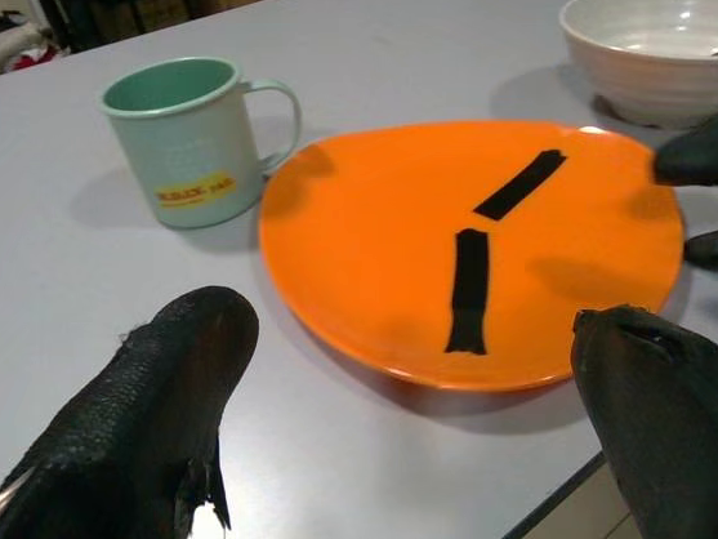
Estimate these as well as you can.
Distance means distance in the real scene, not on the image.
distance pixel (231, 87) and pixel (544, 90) around 25.5 cm
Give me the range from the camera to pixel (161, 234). around 32.7 cm
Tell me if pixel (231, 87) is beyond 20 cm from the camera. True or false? true
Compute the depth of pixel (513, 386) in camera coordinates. around 20.0 cm
